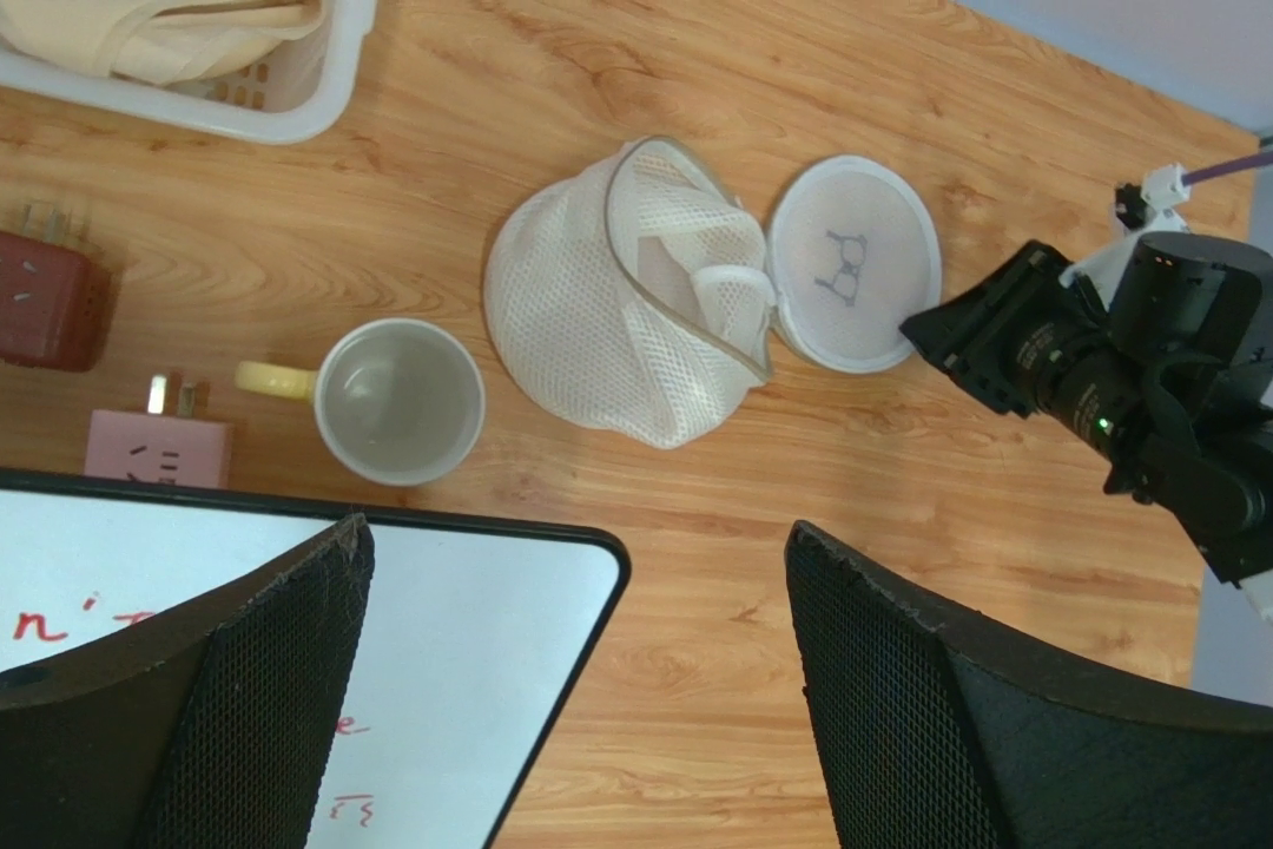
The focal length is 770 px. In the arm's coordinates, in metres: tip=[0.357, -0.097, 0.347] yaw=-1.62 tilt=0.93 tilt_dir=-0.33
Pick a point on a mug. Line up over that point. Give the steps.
Mug: pixel (401, 406)
Spot straight below the gripper: (407, 470)
Gap right in the image ≈ 0.005 m
Gap up in the image ≈ 0.034 m
Image right, in the arm's axes = (cos(yaw), sin(yaw)) = (cos(-1.62), sin(-1.62)) = (-0.049, -0.999)
Image up, in the arm's axes = (-sin(yaw), cos(yaw)) = (0.999, -0.049)
Move = gap right × image right + gap up × image up = 0.005 × (-0.049, -0.999) + 0.034 × (0.999, -0.049) = (0.034, -0.007) m
Goal = tip + move = (0.357, -0.097) + (0.034, -0.007) = (0.391, -0.104) m
Distance to move = √(0.034² + (-0.007)²) = 0.035 m
Lined up before moving (within 0.02 m)? 0.035 ≥ 0.02, so no
